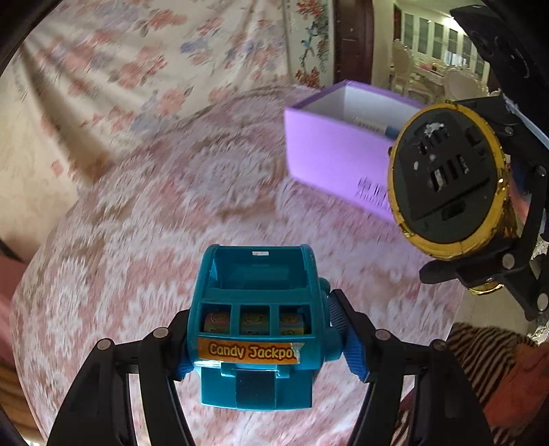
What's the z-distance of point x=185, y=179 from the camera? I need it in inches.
14.5 inches.
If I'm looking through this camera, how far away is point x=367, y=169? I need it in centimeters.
23.4 centimeters.
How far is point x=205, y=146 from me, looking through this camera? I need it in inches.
17.1 inches.
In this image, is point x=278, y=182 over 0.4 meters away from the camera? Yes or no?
No.
